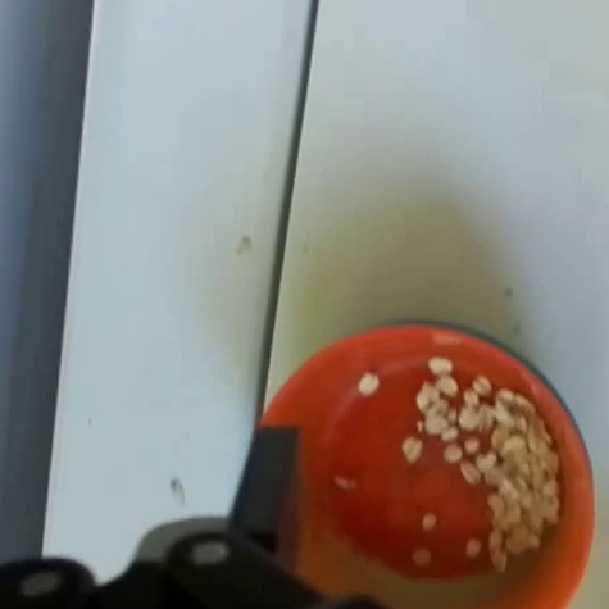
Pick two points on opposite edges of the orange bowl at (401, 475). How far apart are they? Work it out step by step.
True size: about 12.0 cm
Opposite edges: (274, 398), (589, 556)
Apparent size = sqrt((589 - 274)^2 + (556 - 398)^2) = 352 px
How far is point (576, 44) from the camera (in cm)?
35.2
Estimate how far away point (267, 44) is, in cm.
36.6
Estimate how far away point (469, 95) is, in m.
0.359
